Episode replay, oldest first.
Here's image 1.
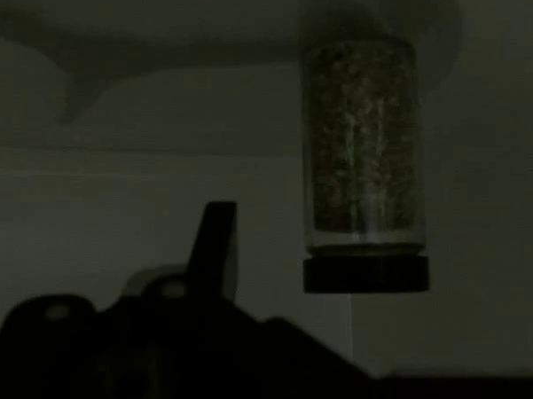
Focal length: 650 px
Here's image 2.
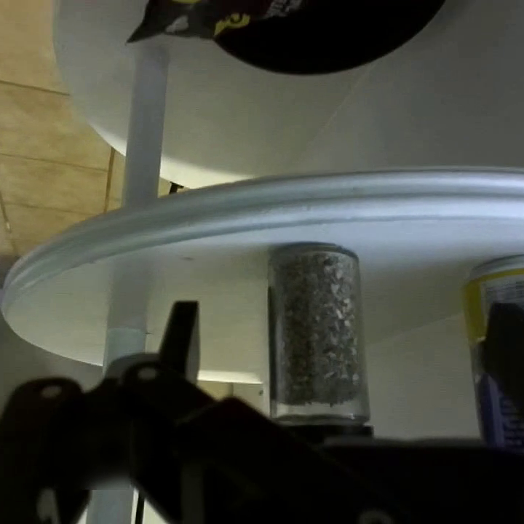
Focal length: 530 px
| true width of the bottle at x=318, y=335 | 4.1 cm |
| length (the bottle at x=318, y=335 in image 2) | 8.1 cm |
